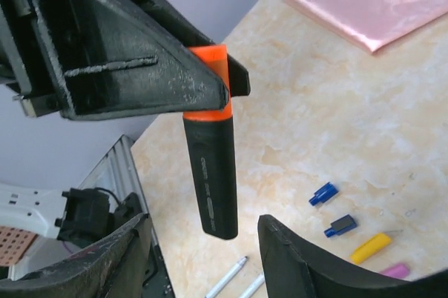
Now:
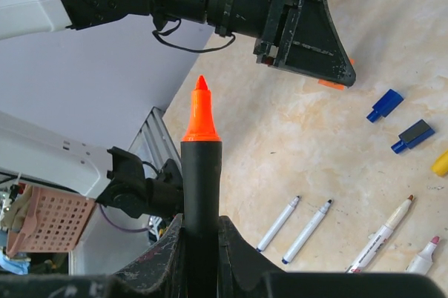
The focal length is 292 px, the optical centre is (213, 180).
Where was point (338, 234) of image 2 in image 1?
hidden
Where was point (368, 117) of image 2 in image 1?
[310, 200]
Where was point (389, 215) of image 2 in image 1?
hidden
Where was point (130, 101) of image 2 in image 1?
[100, 126]
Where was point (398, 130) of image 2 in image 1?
[331, 217]
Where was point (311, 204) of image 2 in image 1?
[257, 266]
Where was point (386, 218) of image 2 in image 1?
hidden
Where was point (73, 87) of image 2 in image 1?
hidden
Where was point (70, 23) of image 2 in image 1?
moved
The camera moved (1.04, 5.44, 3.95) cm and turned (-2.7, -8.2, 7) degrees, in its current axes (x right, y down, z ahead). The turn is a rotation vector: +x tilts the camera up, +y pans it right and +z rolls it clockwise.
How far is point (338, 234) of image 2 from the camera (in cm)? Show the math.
Match in image 1: hidden, so can't triangulate
Estimated depth ~ 28.9 cm
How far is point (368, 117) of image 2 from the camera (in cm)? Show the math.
Match in image 1: (310, 200)
Lens distortion: small
Without the rotation = (310, 200) rotated by (2.7, 8.2, -7) degrees = (360, 172)
Shift in y = 172 - 117 = 55 px
Pixels from centre = 172 - 180 = -8 px
Depth = (focal length * move down - pixels from centre * move ahead) / shift = (292 * 5.44 - (-8) * 3.95) / 55 = (1588.48 - (-31.6)) / 55 = 1620.08 / 55 = 29.5 cm
